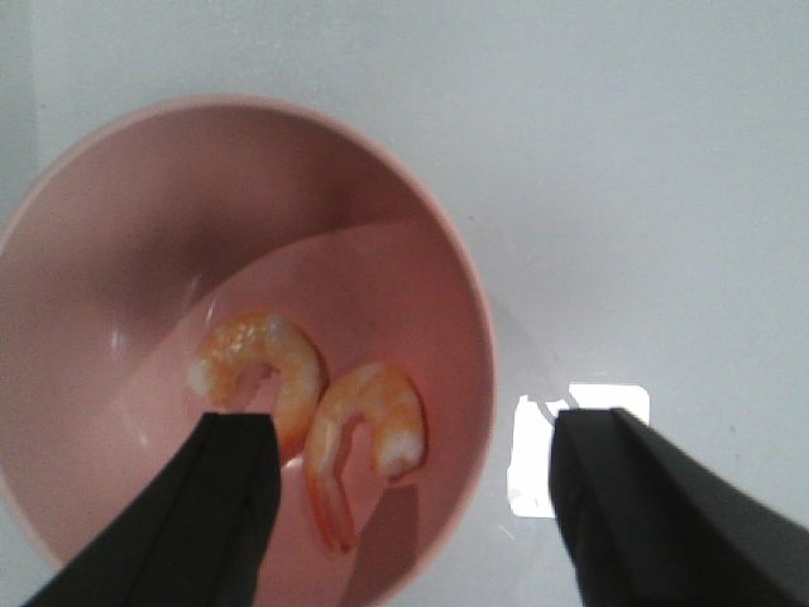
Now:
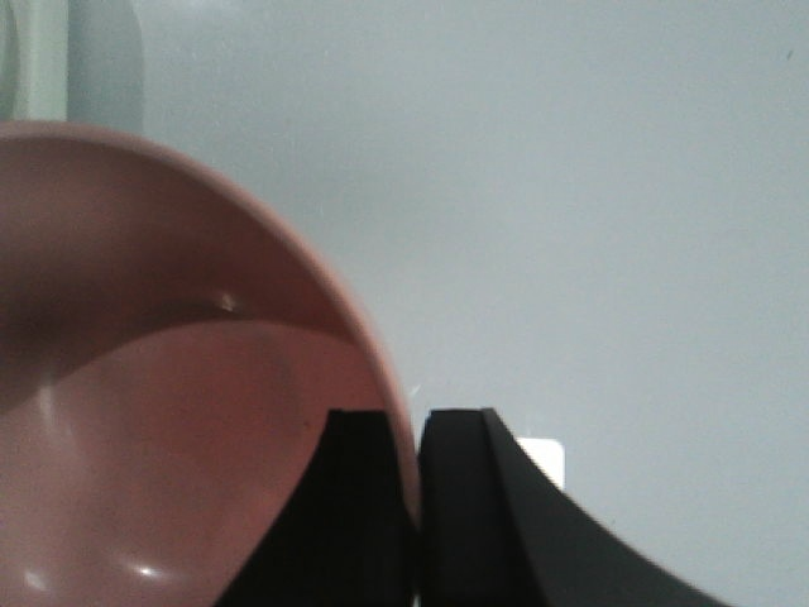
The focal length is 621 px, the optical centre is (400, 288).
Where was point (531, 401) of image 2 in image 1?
[588, 240]
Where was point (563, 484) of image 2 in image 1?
[640, 361]
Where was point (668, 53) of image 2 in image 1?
out of view
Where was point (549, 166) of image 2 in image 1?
out of view
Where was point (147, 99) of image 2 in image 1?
out of view
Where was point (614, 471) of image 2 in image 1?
[722, 339]
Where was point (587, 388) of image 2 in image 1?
[675, 216]
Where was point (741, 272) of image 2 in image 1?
out of view
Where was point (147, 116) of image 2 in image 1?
out of view
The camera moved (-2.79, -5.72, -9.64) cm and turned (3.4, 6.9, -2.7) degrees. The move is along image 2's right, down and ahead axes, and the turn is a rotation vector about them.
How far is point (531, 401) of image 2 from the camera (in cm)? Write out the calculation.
Match in image 1: (588, 240)
Lens distortion: small
With the camera's turn undone = (588, 240) rotated by (-3.4, -6.9, 2.7) degrees = (510, 285)
Shift in y = 285 - 401 = -116 px
Pixels from centre = 285 - 288 = -3 px
Depth = (focal length * move down - pixels from centre * move ahead) / shift = (621 * (-5.72) - (-3) * (-9.64)) / (-116) = (-3552.12 - 28.92) / (-116) = -3581.04 / (-116) = 30.9 cm
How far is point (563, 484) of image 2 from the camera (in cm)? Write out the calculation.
Match in image 1: (640, 361)
Lens distortion: small
With the camera's turn undone = (640, 361) rotated by (-3.4, -6.9, 2.7) degrees = (555, 404)
Shift in y = 404 - 484 = -80 px
Pixels from centre = 404 - 288 = 116 px
Depth = (focal length * move down - pixels from centre * move ahead) / shift = (621 * (-5.72) - 116 * (-9.64)) / (-80) = (-3552.12 - (-1118.24)) / (-80) = -2433.88 / (-80) = 30.4 cm
